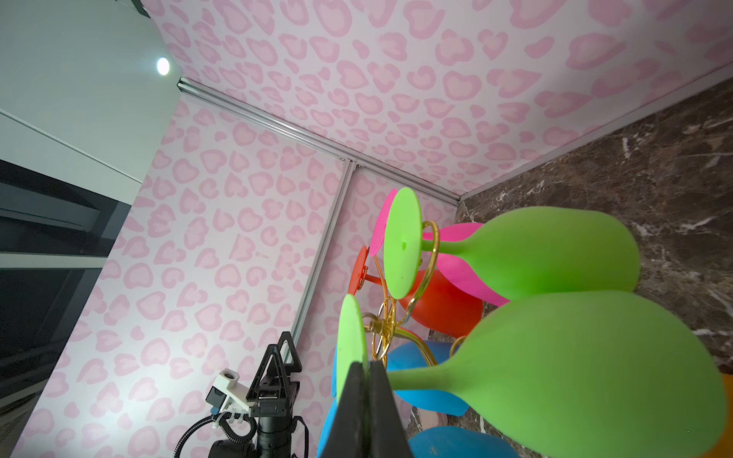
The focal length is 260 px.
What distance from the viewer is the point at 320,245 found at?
799 millimetres

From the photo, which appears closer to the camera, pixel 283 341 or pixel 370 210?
pixel 283 341

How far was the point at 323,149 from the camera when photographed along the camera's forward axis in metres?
0.844

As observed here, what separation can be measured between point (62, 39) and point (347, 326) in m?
2.366

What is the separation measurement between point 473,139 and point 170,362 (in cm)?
97.3

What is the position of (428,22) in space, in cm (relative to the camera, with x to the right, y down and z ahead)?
(10.2, -31.3, 41.2)

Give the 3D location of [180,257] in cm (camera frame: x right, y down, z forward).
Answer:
(-53.4, 7.5, 74.5)

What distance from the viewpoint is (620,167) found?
1.305 feet

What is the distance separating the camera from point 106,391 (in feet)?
2.201

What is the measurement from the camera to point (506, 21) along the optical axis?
372 mm

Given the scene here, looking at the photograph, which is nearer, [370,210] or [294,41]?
[294,41]

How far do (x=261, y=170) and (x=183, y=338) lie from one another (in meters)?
0.507

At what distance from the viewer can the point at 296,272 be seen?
803 mm

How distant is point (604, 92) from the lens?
1.364ft

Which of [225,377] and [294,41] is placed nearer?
[225,377]

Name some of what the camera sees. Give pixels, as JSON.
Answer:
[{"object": "green wine glass", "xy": [575, 377]}]

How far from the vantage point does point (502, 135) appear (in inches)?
22.71

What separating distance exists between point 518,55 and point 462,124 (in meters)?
0.180
